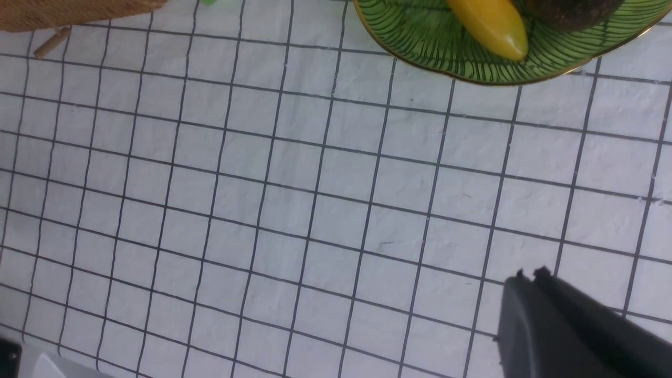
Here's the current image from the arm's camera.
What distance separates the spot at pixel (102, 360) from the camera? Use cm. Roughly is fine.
47

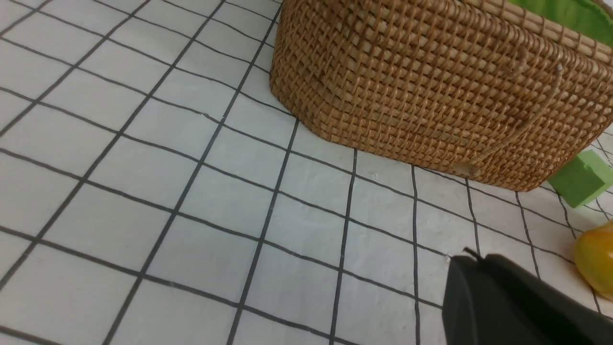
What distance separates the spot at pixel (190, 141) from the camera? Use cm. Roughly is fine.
26

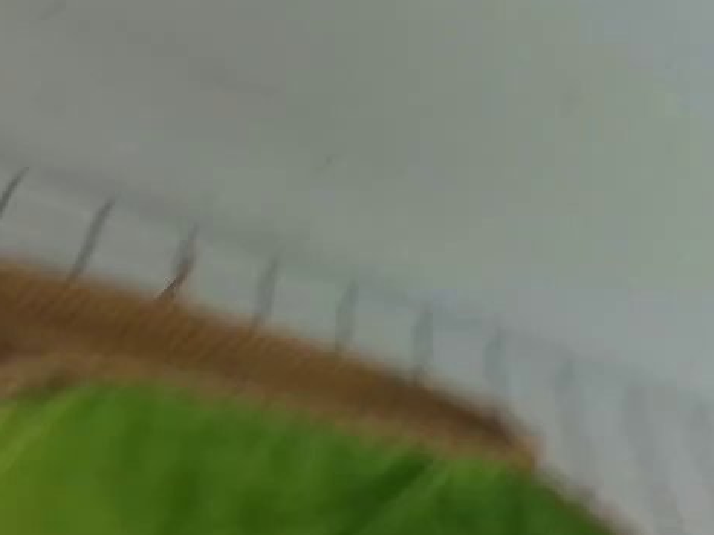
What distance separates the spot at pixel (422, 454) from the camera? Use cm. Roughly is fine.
40

